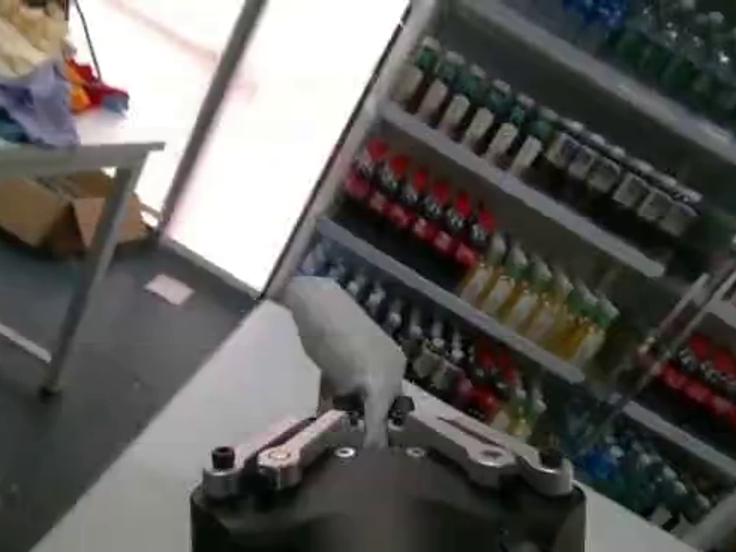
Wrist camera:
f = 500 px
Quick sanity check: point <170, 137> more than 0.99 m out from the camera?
yes

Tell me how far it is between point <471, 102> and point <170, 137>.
1.35 m

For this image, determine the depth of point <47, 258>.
1.74 m

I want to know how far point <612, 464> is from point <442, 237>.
0.84 m

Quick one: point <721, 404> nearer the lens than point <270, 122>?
yes

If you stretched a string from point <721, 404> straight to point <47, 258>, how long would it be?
2.23 m

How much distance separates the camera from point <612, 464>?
1.48 m

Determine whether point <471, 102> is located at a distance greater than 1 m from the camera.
yes

